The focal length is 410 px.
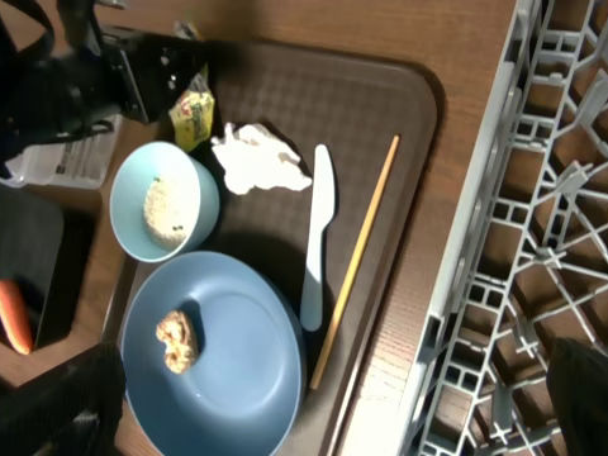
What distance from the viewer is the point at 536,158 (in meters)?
0.303

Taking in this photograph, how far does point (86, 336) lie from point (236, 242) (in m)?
0.246

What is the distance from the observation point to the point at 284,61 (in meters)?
0.415

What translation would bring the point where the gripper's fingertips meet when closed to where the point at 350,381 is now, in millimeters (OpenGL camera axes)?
(33, -100, -263)

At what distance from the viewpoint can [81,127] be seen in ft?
1.115

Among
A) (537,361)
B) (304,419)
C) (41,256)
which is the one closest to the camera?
(537,361)

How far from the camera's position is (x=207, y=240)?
0.442m

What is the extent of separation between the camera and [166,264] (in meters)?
0.404

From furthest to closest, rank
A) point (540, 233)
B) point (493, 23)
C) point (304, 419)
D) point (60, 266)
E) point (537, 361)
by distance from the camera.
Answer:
point (60, 266) → point (304, 419) → point (493, 23) → point (540, 233) → point (537, 361)

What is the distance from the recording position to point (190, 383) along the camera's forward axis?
438mm

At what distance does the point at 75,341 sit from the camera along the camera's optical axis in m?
0.529

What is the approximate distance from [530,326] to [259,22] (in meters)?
0.389

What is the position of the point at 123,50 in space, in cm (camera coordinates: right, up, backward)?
(-13.5, 13.4, -32.0)

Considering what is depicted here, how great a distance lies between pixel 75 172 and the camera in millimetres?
484

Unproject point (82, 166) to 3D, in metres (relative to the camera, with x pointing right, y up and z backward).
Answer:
(-0.250, 0.070, -0.489)

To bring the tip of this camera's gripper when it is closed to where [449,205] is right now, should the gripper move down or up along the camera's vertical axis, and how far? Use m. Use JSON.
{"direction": "up", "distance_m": 0.053}

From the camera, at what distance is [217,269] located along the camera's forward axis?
1.328 ft

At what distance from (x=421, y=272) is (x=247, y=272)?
15.3 cm

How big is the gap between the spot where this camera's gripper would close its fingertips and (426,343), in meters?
0.174

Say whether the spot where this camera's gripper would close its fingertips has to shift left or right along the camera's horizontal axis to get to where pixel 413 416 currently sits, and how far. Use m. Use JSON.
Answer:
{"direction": "right", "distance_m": 0.063}

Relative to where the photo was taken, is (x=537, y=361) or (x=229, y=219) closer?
(x=537, y=361)

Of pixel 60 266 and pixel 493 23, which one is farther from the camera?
pixel 60 266

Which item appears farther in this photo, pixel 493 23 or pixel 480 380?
pixel 493 23

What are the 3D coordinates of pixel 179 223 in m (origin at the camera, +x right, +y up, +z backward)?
(-0.130, 0.005, -0.444)

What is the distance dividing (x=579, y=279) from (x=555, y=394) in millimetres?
246

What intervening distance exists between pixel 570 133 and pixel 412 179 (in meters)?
0.125

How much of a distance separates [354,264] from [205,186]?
16.3cm
